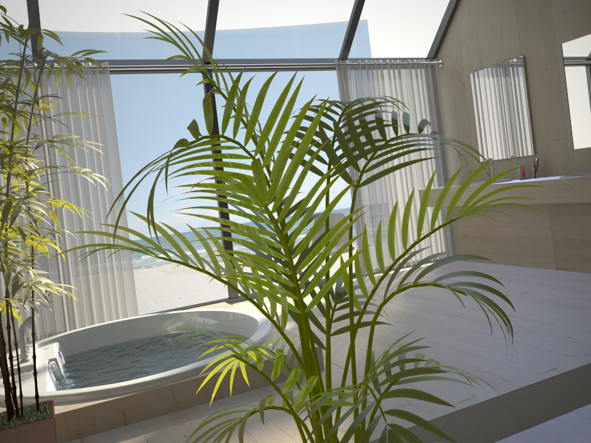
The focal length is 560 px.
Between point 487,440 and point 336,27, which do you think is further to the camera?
point 336,27

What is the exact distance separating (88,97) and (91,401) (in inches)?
106

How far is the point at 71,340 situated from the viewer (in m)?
3.75

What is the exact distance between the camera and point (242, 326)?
368cm

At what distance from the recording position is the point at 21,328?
3.11 m

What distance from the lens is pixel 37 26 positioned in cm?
406

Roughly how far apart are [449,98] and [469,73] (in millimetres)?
368

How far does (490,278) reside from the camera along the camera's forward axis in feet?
3.55

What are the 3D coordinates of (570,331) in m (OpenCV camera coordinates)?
(1.47, 0.59, 2.98)

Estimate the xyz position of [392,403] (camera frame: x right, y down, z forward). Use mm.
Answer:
(399, 750, 2334)

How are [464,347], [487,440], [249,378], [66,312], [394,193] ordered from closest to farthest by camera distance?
[487,440]
[249,378]
[464,347]
[66,312]
[394,193]

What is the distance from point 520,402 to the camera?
232 cm

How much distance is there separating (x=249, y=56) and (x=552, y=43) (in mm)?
11760

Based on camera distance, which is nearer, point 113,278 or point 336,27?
point 113,278

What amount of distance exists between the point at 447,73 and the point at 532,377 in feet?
13.0

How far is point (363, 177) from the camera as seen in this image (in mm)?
5377

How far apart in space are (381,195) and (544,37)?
199 centimetres

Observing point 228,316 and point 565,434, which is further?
point 228,316

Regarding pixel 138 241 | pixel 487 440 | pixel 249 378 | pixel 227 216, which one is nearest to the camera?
pixel 487 440

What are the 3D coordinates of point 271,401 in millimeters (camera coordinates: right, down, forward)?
(-45, 349, 1100)

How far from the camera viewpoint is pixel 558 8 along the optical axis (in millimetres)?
4386

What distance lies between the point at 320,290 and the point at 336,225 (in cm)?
15

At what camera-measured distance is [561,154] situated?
457cm
